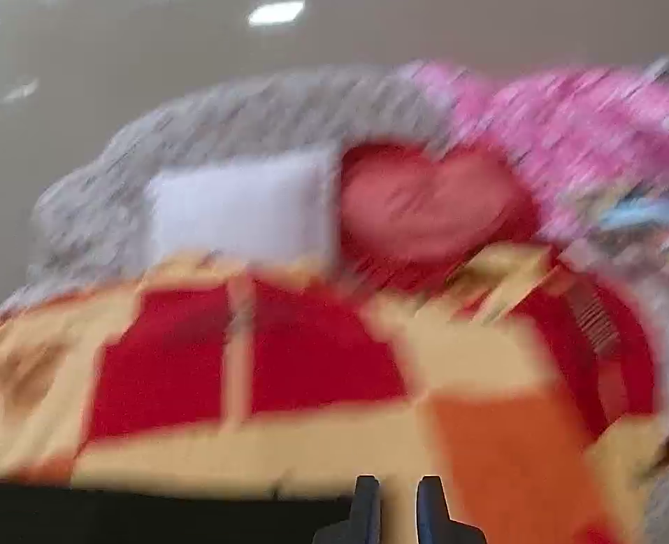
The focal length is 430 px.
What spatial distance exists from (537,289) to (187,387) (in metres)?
0.453

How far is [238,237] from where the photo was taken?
0.845m

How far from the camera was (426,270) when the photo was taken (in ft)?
2.568

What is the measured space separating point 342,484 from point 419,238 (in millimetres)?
627

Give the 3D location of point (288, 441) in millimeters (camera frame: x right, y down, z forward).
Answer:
(-31, 106, 258)

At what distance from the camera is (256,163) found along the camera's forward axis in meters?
0.940

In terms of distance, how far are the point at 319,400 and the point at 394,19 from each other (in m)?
1.292

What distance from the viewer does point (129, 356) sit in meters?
0.338

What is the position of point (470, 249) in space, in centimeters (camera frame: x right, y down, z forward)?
(24.6, -4.8, 76.7)

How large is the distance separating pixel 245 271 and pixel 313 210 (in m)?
0.350

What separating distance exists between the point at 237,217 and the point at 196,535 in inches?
27.91

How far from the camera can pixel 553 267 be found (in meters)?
0.557

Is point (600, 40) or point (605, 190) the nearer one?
point (605, 190)

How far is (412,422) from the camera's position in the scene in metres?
0.261

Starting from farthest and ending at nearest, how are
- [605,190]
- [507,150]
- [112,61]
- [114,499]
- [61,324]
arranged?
[112,61] → [507,150] → [605,190] → [61,324] → [114,499]

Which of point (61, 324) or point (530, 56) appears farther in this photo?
point (530, 56)

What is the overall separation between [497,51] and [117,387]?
1422 mm

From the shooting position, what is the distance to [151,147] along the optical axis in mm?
972

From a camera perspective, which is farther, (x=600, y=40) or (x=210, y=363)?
(x=600, y=40)

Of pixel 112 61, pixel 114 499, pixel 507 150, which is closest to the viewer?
pixel 114 499

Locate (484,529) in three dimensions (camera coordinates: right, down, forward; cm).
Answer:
(7.8, 13.2, 18.6)

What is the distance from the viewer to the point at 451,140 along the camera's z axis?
986mm

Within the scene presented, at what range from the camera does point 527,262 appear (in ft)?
1.946
